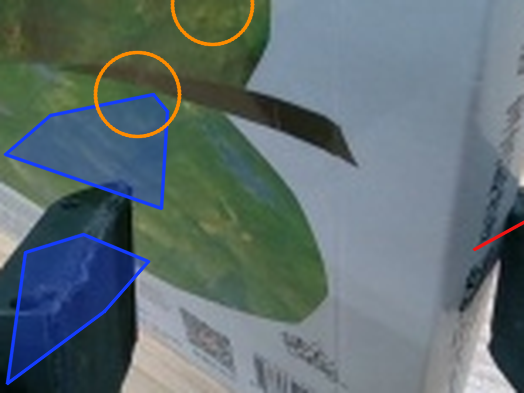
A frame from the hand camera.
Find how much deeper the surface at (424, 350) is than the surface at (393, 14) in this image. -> approximately 3 centimeters
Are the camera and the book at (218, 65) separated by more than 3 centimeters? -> yes
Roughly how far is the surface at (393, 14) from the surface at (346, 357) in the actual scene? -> approximately 6 centimeters
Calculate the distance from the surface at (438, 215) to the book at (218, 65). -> approximately 3 centimeters
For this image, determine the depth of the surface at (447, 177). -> approximately 7 centimeters
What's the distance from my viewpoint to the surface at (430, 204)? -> approximately 8 centimeters
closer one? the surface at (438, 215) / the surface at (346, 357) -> the surface at (438, 215)
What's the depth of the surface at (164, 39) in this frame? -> approximately 9 centimeters
